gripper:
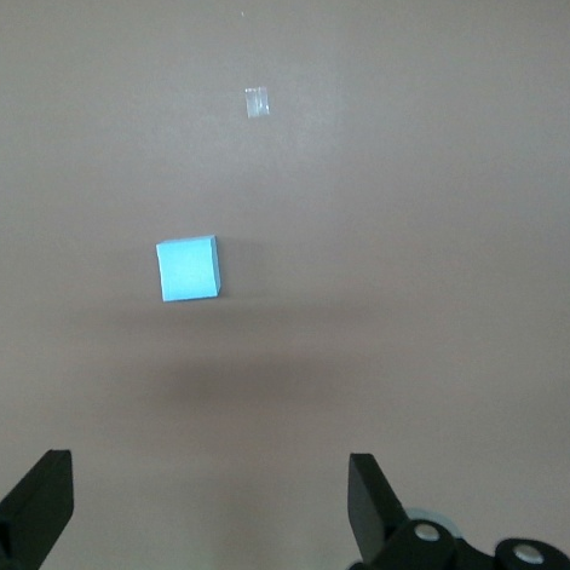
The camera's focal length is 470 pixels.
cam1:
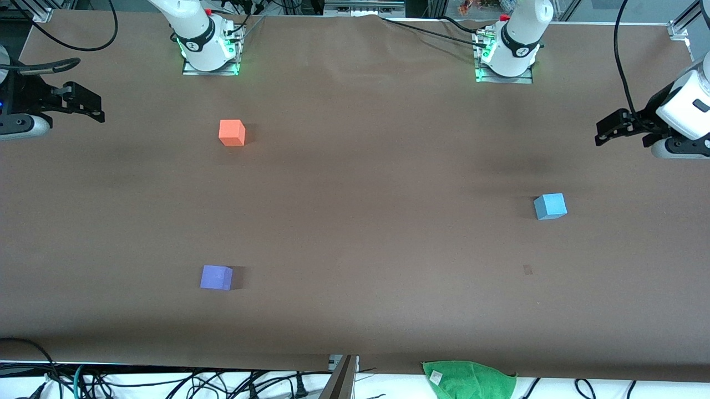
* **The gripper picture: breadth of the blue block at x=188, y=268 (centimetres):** 6
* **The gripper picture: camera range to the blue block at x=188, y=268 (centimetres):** 49
